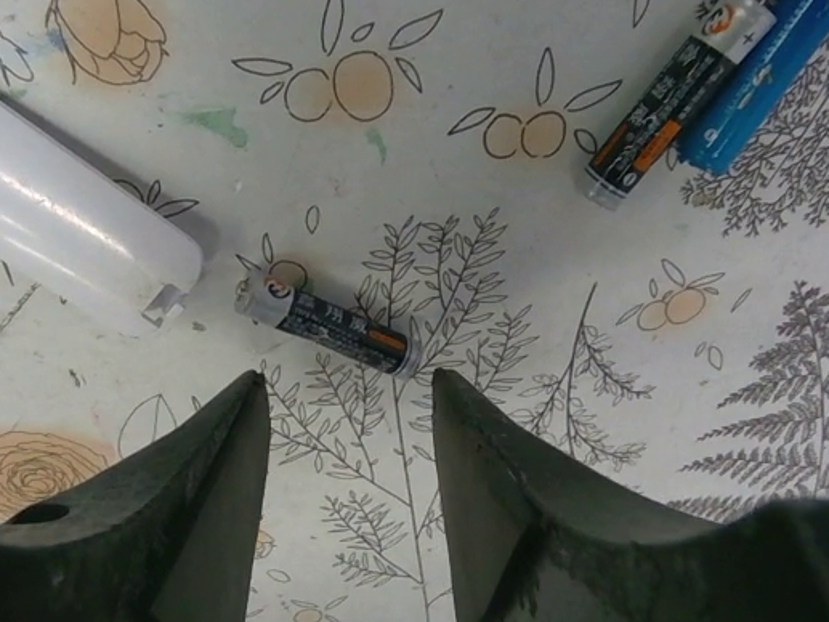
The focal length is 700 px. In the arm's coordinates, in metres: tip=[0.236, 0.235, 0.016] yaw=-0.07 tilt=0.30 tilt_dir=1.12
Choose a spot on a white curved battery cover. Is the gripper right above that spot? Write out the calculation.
White curved battery cover: at (26, 210)
Where the gripper would land: (346, 363)
Offset right in the picture ≈ -0.057 m
Offset up in the picture ≈ 0.043 m
Picture right, in the arm's axes = (cos(yaw), sin(yaw)) = (cos(-0.07), sin(-0.07)) = (0.998, -0.070)
Picture up, in the arm's axes = (-sin(yaw), cos(yaw)) = (0.070, 0.998)
Move = offset right * picture right + offset up * picture up = -0.057 * (0.998, -0.070) + 0.043 * (0.070, 0.998) = (-0.054, 0.047) m
Target = tip + move = (0.236, 0.235) + (-0.054, 0.047) = (0.182, 0.282) m
Distance to move = sqrt((-0.054)^2 + 0.047^2) = 0.072 m
Lined up (within 0.02 m)? 0.072 >= 0.02, so no
